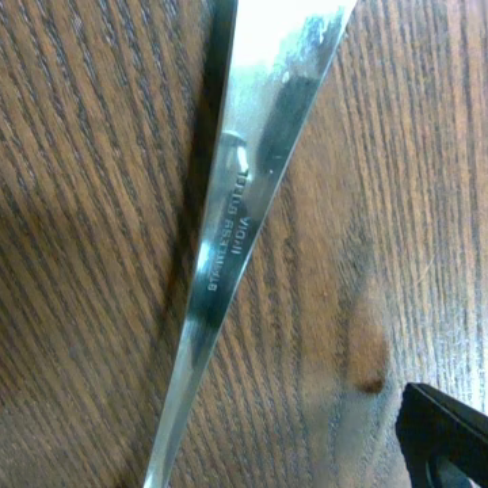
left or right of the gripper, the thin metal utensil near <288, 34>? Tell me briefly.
Right, that's it.

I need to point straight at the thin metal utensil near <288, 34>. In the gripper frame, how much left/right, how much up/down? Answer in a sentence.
Move the gripper 1.7 cm right and 7.2 cm up.

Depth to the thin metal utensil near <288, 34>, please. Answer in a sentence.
The depth is 7.0 cm.

